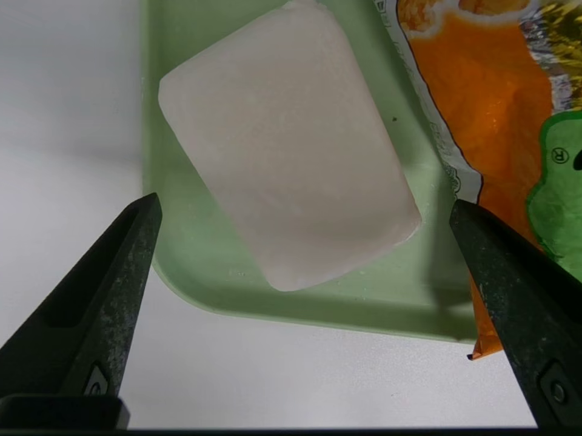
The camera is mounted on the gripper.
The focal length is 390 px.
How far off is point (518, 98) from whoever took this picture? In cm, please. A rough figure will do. 10 cm.
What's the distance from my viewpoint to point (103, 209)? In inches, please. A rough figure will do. 6 in.
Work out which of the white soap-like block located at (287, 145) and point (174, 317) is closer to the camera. The white soap-like block located at (287, 145).
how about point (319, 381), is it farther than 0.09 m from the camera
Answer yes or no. Yes.
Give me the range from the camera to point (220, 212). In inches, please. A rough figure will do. 6 in.
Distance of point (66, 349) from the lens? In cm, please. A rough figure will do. 7 cm.
